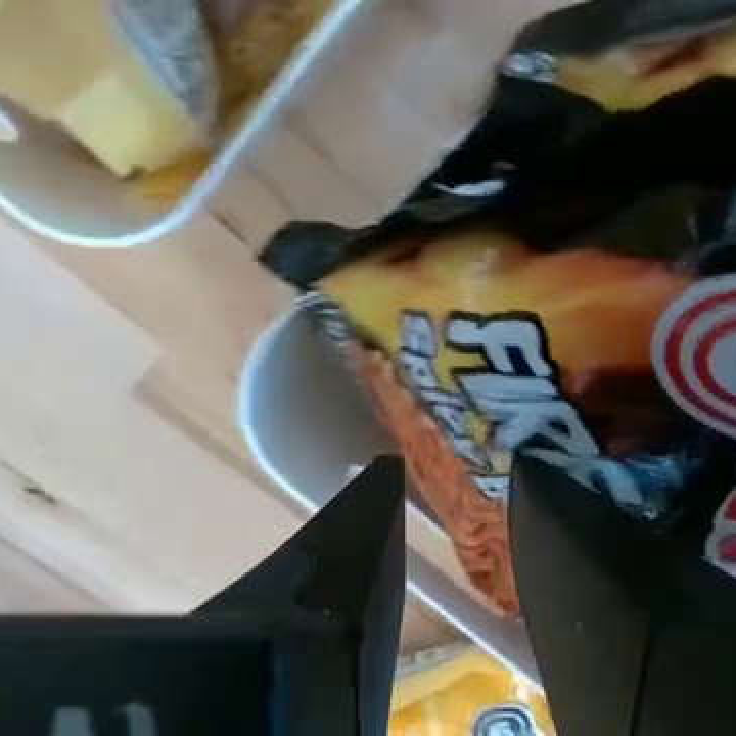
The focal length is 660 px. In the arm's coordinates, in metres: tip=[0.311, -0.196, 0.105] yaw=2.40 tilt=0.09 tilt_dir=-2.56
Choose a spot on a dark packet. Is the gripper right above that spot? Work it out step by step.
Dark packet: at (555, 442)
Where the gripper would land: (459, 480)
Gap right in the image ≈ 0.014 m
Gap up in the image ≈ 0.010 m
Image right, in the arm's axes = (cos(yaw), sin(yaw)) = (cos(2.40), sin(2.40)) = (-0.737, 0.675)
Image up, in the arm's axes = (-sin(yaw), cos(yaw)) = (-0.675, -0.737)
Move = gap right · image right + gap up · image up = 0.014 · (-0.737, 0.675) + 0.010 · (-0.675, -0.737) = (-0.017, 0.002) m
Target = tip + move = (0.311, -0.196) + (-0.017, 0.002) = (0.294, -0.194) m
Length of the move = √((-0.017)² + 0.002²) = 0.017 m
Lined up (within 0.02 m)? 0.017 < 0.02, so yes
